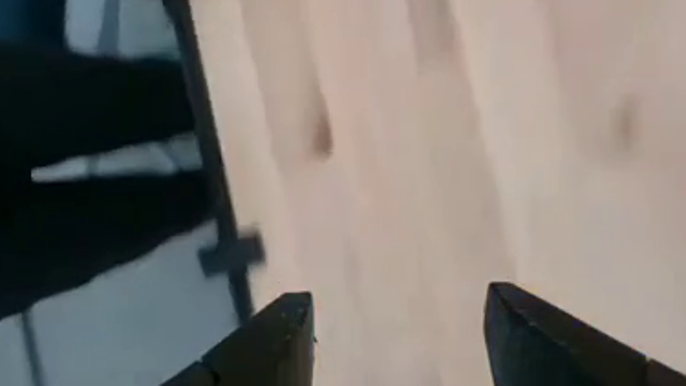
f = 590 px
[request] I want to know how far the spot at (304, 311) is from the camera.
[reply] Approximately 91 millimetres.
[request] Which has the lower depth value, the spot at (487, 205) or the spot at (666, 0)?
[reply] The spot at (666, 0) is in front.
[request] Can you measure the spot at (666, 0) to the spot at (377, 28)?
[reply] About 156 millimetres apart.
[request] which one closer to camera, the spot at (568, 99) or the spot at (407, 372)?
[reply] The spot at (568, 99) is nearer the lens.
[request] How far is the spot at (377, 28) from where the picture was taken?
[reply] Close to 363 millimetres.
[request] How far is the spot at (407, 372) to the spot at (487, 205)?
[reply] Just about 117 millimetres.
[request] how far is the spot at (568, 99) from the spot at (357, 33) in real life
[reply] About 134 millimetres apart.
